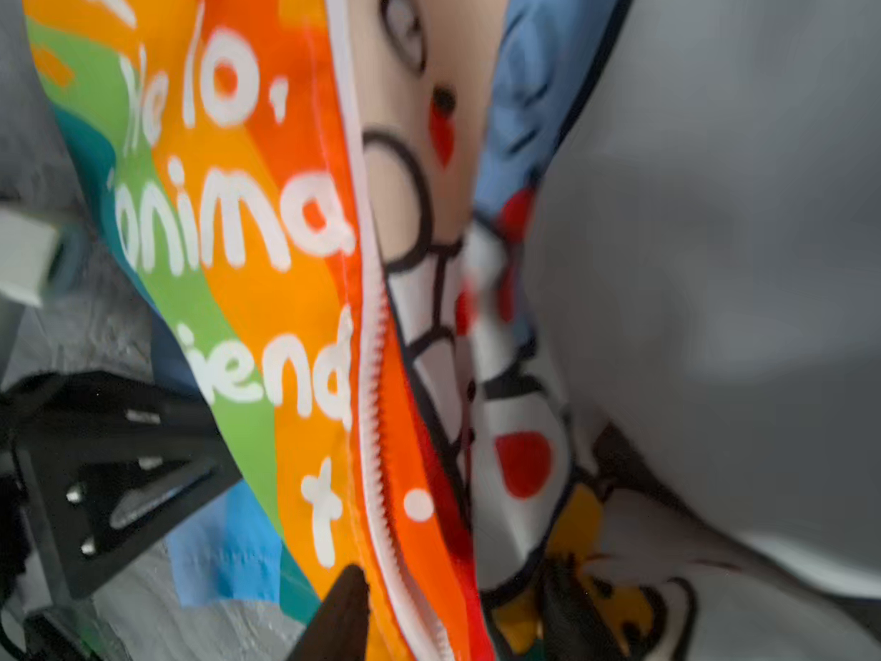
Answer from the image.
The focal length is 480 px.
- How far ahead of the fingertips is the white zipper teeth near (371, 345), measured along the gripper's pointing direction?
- I'd say 1.1 in.
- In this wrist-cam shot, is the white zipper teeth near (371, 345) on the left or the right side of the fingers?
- The white zipper teeth near (371, 345)? left.
